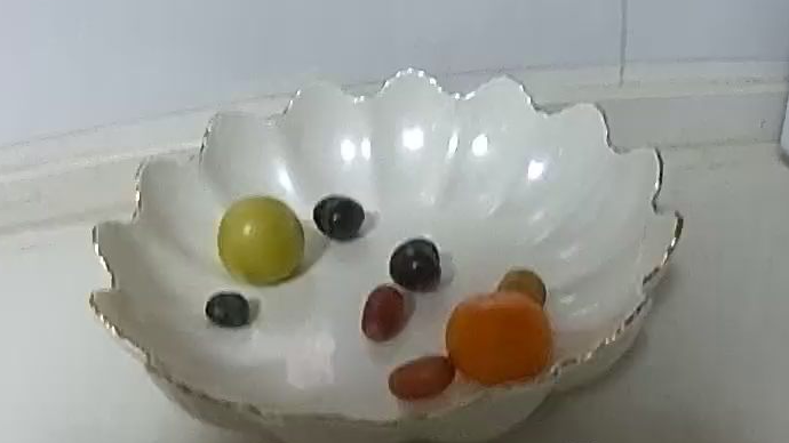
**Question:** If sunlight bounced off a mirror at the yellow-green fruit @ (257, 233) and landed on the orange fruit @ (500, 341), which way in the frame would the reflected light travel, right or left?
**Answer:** right

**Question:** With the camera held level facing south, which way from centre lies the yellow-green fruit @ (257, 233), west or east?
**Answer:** east

